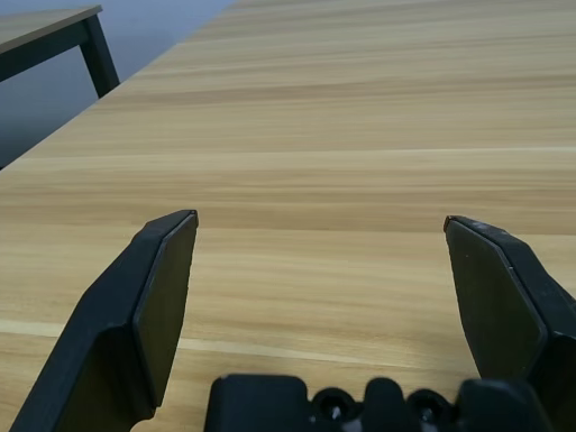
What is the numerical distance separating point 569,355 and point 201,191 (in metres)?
0.234

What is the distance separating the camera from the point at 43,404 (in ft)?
0.207

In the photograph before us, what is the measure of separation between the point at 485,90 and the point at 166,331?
1.134 feet

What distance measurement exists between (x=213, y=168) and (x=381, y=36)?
34.6 centimetres

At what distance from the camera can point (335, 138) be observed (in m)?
0.319

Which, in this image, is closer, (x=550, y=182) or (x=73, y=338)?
(x=73, y=338)

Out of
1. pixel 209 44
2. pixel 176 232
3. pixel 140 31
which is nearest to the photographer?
pixel 176 232

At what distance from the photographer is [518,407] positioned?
0.201 feet

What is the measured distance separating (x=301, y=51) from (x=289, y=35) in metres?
0.092

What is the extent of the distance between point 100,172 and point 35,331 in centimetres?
15.7

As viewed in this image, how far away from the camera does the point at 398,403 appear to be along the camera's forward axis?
0.061m

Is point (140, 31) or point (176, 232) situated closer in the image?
point (176, 232)

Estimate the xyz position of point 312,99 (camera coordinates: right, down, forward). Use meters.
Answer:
(0.022, -0.104, 0.391)

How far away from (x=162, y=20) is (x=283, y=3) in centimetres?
65.1

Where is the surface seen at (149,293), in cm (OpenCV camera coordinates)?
(-2.6, 1.4, 8.3)

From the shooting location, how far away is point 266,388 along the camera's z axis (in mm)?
63

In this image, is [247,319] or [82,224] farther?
[82,224]

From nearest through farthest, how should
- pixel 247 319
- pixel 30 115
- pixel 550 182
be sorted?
pixel 247 319
pixel 550 182
pixel 30 115

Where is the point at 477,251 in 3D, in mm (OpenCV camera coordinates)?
(45, 8, 104)

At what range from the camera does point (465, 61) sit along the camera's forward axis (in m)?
0.423

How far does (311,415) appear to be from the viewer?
60 millimetres

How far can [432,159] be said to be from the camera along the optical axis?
10.79 inches

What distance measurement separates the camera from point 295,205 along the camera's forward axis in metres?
0.252
